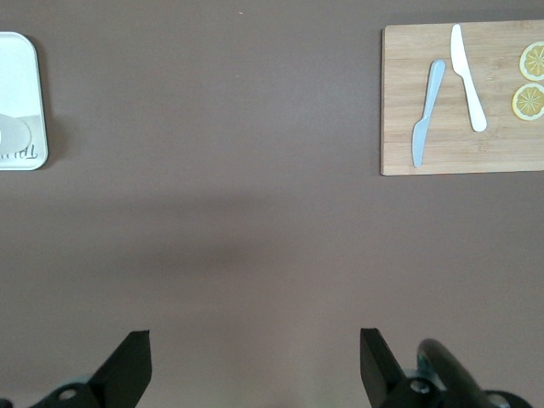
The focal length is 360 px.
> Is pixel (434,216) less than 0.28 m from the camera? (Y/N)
N
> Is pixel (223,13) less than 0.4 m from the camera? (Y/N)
N
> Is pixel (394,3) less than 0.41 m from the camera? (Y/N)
N
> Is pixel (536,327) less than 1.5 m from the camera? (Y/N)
Y
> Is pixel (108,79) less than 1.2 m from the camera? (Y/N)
Y
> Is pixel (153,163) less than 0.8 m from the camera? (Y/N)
Y
